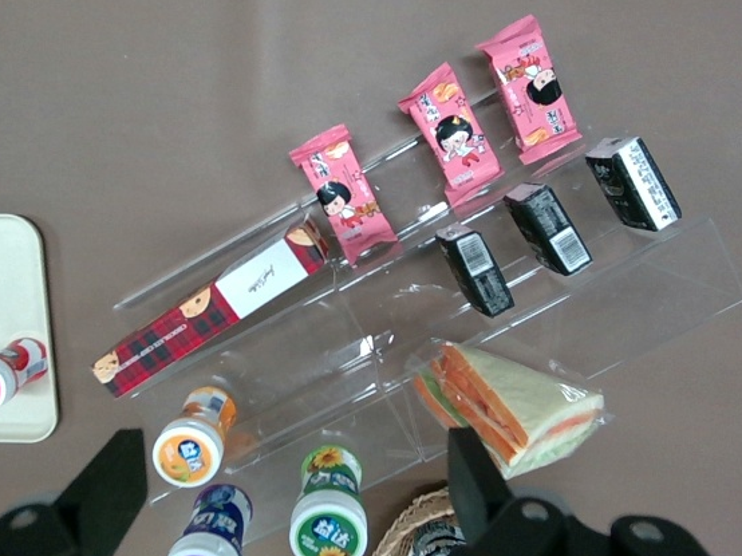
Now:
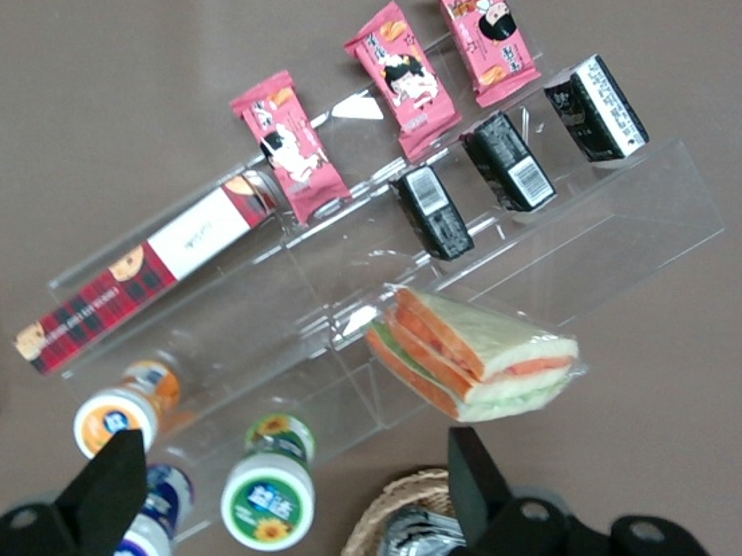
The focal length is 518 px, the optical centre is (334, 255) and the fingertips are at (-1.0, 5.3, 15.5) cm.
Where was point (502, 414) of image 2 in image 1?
[537, 467]
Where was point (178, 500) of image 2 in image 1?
[242, 518]
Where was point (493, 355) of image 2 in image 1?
[535, 426]
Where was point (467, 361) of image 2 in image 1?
[511, 427]
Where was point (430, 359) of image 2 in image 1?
[477, 419]
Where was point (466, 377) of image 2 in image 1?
[511, 442]
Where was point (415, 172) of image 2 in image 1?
[465, 237]
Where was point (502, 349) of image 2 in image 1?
[542, 418]
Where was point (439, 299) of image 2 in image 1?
[483, 355]
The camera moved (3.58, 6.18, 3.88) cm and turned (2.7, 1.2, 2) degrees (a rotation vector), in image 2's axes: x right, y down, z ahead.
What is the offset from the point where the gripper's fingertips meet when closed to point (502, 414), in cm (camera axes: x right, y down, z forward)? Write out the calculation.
Match in image 1: (537, 467)
Lens distortion: small
With the camera's turn undone = (537, 467) rotated by (-2.7, -1.2, -2) degrees = (536, 487)
Disparity in y = 487 − 414 = 73 px
Pixels from centre = 487 − 255 = 232 px
Depth = (focal length × move down − pixels from centre × move ahead) / disparity = (518 × 6.18 − 232 × 3.88) / 73 = (3201.24 − 900.16) / 73 = 2301.08 / 73 = 31.5 cm
Right of the camera ≈ 10.3 cm
Down from the camera ≈ 9.8 cm
Offset = (right, down, depth) − fingertips = (10.3, 9.8, 31.5) − (-1.0, 5.3, 15.5) = (11.3, 4.5, 16.0) cm
Between the fingers? no
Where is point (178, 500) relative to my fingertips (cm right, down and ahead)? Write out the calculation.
Match in image 1: (242, 518)
Lens distortion: small
With the camera's turn undone = (242, 518) rotated by (-2.7, -1.2, -2) degrees = (238, 554)
Disparity in x = 238 − 178 = 60 px
Pixels from centre = 238 − 334 = -96 px
Depth = (focal length × move right − pixels from centre × move ahead) / disparity = (518 × 3.58 − (-96) × 3.88) / 60 = (1854.44 − (-372.48)) / 60 = 2226.92 / 60 = 37.1 cm
Right of the camera ≈ -11.2 cm
Down from the camera ≈ 17.7 cm
Offset = (right, down, depth) − fingertips = (-11.2, 17.7, 37.1) − (-1.0, 5.3, 15.5) = (-10.2, 12.4, 21.6) cm
Between the fingers? no
